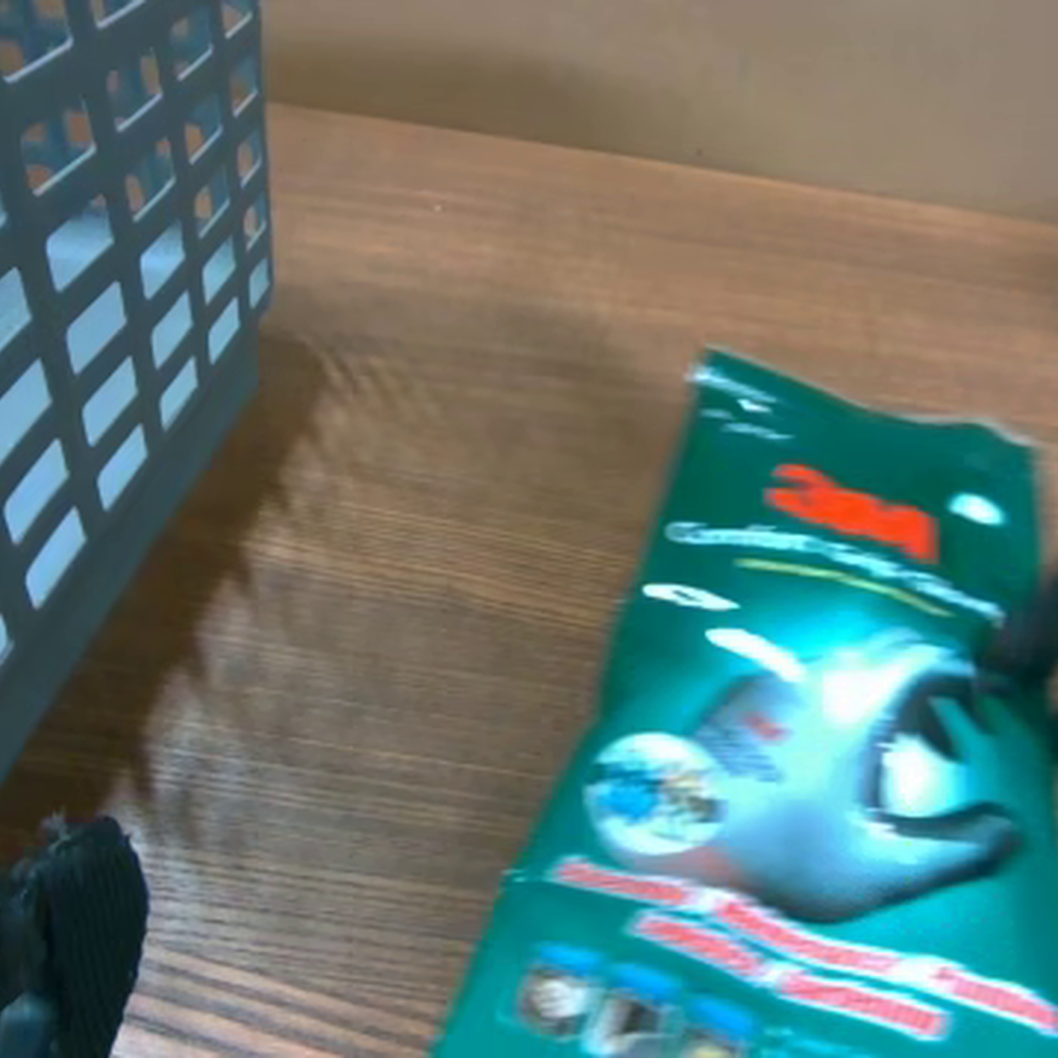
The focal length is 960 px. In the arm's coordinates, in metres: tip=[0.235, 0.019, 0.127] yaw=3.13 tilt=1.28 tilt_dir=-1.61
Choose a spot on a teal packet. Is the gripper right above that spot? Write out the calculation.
Teal packet: at (783, 891)
Going straight down, the gripper lands: below the image
Offset right in the image ≈ 0.053 m
Offset up in the image ≈ 0.071 m
Image right, in the arm's axes = (cos(yaw), sin(yaw)) = (cos(3.13), sin(3.13)) = (-1.000, 0.012)
Image up, in the arm's axes = (-sin(yaw), cos(yaw)) = (-0.012, -1.000)
Move = offset right * image right + offset up * image up = 0.053 * (-1.000, 0.012) + 0.071 * (-0.012, -1.000) = (-0.054, -0.070) m
New position = tip + move = (0.235, 0.019) + (-0.054, -0.070) = (0.181, -0.051) m
Length of the move = sqrt((-0.054)^2 + (-0.070)^2) = 0.088 m
Lined up (within 0.02 m)? 0.088 >= 0.02, so no
